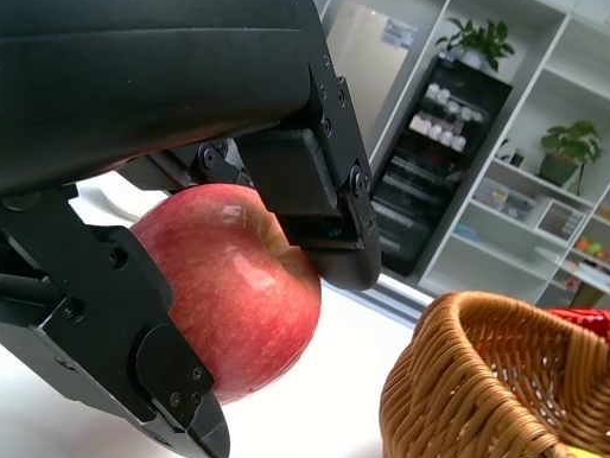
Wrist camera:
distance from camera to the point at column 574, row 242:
365.7 cm.
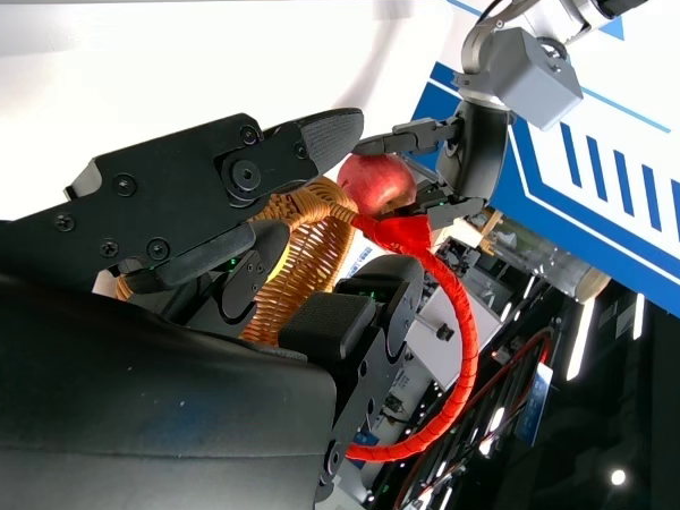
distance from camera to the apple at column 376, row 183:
40.0 cm.
